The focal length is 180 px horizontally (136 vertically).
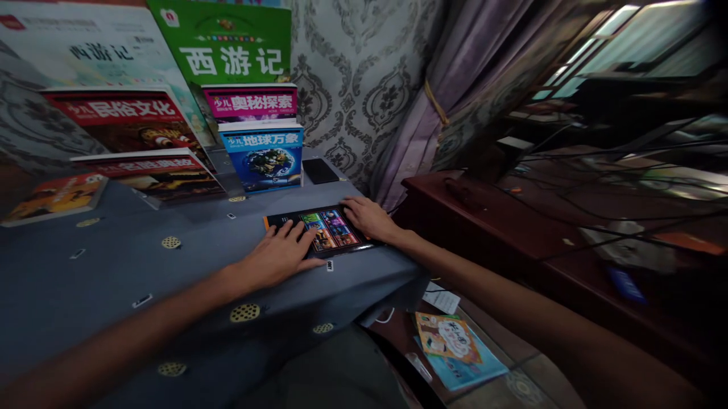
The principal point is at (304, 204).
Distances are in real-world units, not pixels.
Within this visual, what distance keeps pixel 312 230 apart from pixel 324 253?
0.06 meters

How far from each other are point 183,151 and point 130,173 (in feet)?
0.39

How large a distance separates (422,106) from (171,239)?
3.295 ft

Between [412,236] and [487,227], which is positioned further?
[487,227]

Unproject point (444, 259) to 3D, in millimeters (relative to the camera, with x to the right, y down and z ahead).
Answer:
(210, 109, 268)

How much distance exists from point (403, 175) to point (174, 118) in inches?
37.51

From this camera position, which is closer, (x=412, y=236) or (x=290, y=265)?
(x=290, y=265)

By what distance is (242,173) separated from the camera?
39.6 centimetres

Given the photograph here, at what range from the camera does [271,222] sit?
1.219 feet

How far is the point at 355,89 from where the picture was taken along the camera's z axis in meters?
0.63

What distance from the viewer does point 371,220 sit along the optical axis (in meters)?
0.33

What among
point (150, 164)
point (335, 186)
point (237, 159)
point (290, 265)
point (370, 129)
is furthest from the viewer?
point (370, 129)

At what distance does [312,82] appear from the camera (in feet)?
1.87

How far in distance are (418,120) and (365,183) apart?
466mm

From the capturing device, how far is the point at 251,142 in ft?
1.10

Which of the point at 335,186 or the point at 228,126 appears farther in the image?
the point at 335,186

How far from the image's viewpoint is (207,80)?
29.1 centimetres

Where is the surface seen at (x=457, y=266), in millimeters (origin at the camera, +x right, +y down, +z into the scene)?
(221, 119, 258)

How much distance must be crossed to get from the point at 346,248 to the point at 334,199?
0.17 m

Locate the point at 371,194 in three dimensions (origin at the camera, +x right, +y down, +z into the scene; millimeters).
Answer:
(429, -81, 1133)

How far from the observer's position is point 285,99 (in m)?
0.31

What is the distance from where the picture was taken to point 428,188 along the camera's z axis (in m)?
0.46

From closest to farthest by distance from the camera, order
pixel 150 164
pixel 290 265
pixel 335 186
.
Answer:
pixel 290 265 < pixel 150 164 < pixel 335 186
